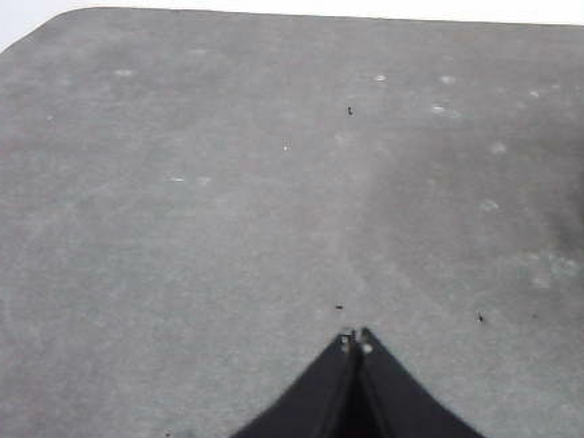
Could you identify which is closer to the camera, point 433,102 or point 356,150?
point 356,150

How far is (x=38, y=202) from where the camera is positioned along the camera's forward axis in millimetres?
396

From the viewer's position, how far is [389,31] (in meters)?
0.694

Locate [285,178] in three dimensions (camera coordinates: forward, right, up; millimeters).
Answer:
(420, -4, 28)

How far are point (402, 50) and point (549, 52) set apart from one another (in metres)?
0.158

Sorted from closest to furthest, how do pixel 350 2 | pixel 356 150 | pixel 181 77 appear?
pixel 356 150 → pixel 181 77 → pixel 350 2

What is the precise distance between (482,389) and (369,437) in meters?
0.183

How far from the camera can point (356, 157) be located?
0.444 meters

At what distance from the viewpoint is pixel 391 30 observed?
0.699 meters

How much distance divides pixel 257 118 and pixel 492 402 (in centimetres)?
31.3

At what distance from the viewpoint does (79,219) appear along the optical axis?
380mm

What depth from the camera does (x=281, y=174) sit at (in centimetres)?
42.4

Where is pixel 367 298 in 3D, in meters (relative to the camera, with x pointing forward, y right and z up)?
(0.316, 0.040, -0.042)

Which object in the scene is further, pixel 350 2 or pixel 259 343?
pixel 350 2

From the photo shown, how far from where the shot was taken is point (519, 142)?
1.517 feet

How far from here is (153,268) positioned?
13.34 inches

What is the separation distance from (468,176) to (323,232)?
125 millimetres

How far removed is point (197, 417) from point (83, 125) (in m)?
0.304

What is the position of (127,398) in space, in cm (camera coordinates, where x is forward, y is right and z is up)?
(26.7, -6.9, -7.6)

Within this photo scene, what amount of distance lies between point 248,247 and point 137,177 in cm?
11.1

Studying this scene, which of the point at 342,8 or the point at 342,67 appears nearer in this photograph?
the point at 342,67

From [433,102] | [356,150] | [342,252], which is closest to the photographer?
[342,252]

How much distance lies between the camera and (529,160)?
439mm
